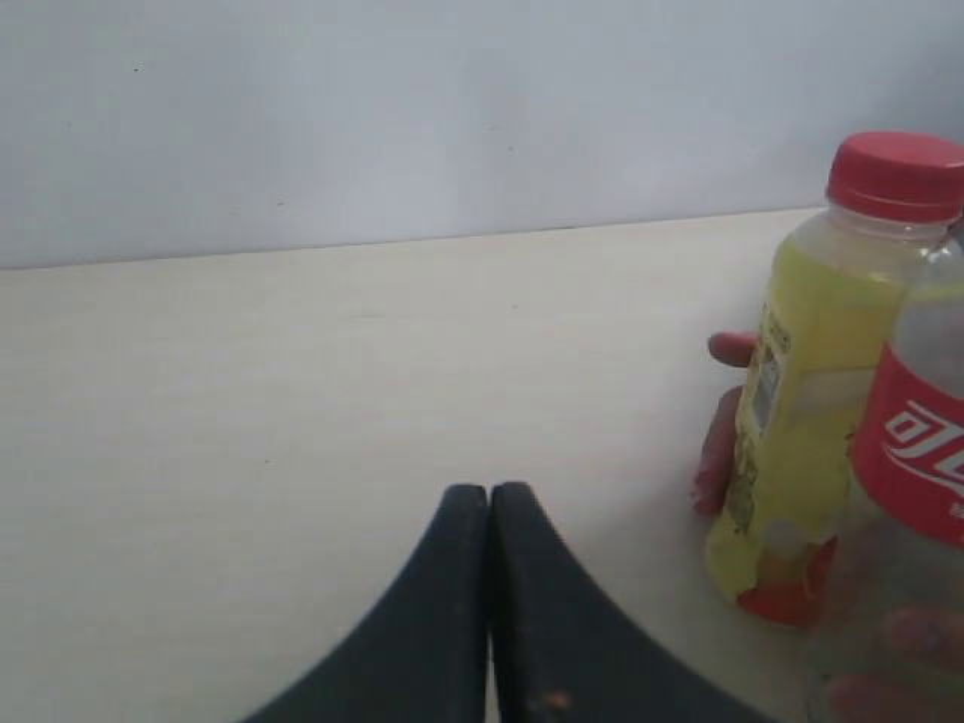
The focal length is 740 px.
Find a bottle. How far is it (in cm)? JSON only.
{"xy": [845, 270], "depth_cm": 24.6}
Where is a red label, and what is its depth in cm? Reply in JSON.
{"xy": [909, 440], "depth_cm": 20.8}
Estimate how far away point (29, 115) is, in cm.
59.8
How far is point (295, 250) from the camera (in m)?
0.679
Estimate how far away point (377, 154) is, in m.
0.644
